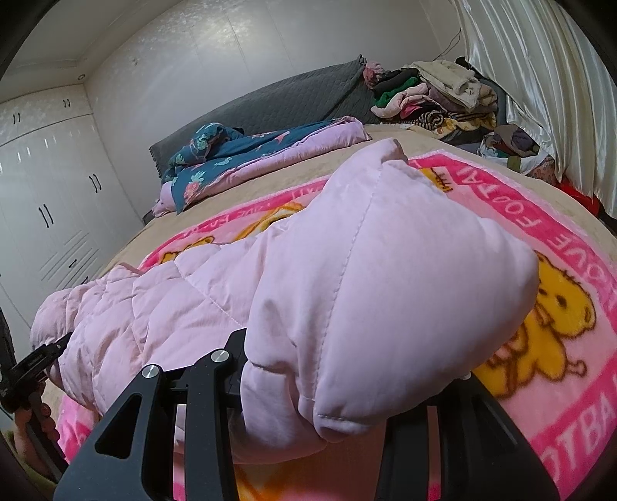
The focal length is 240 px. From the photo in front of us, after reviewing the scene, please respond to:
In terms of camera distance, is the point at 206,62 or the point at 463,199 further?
the point at 206,62

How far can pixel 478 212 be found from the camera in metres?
0.32

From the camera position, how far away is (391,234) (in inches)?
2.53

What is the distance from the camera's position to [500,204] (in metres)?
0.31

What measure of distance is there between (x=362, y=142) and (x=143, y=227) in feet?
8.85

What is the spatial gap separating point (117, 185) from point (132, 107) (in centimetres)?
94.6

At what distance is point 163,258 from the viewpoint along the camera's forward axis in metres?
0.63

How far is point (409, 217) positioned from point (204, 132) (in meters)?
1.60

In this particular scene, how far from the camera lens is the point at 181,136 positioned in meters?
1.78

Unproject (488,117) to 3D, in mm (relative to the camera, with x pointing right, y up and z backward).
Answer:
(1257, 938, -1076)

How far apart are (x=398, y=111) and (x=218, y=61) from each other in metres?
1.68

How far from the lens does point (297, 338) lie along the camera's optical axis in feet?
0.21

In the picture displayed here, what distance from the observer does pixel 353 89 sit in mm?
1566

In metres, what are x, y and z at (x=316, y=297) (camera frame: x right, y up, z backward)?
(0.003, -0.012, -0.064)

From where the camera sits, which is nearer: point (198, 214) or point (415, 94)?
point (198, 214)

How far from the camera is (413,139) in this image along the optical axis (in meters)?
0.87

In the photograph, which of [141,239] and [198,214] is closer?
[198,214]

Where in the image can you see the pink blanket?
[558, 327]
